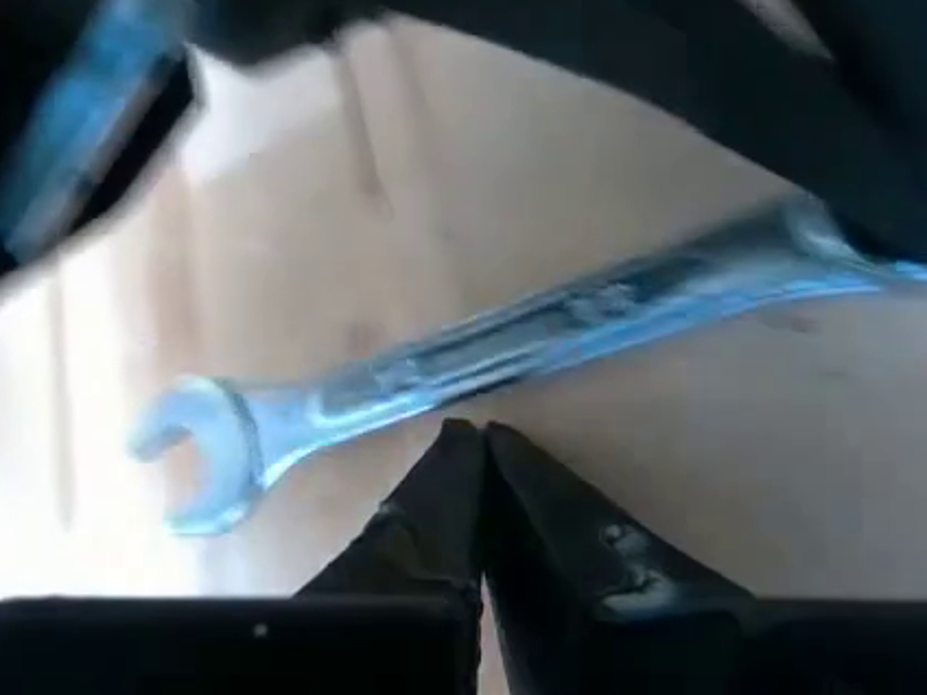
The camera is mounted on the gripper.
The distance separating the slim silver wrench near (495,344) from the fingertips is 0.02 m.
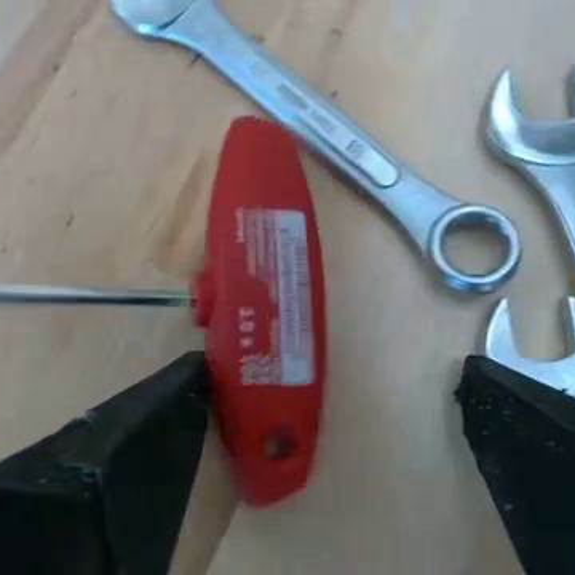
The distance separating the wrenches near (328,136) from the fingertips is 0.06 m.
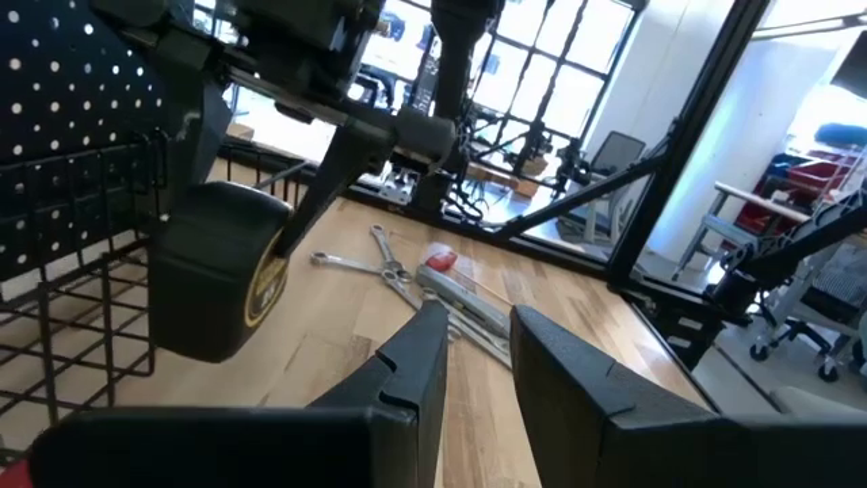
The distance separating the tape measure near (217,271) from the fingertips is 0.15 m.
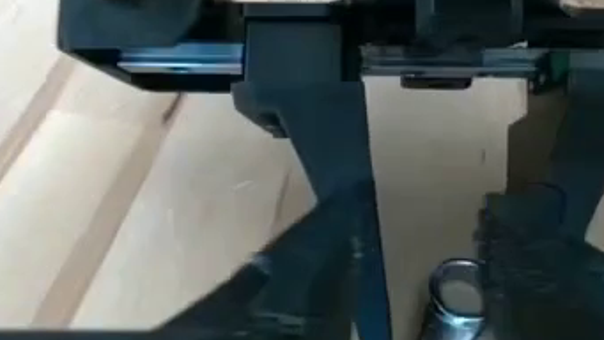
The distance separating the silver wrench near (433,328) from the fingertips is 0.05 m.
